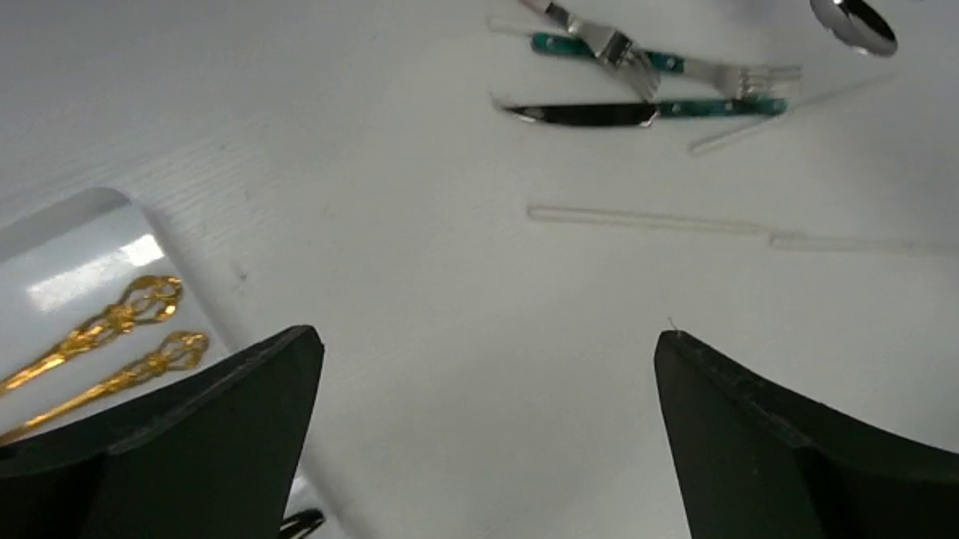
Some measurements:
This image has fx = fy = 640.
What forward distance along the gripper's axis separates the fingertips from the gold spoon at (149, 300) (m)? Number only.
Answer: 0.115
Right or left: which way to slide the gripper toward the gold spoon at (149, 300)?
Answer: left
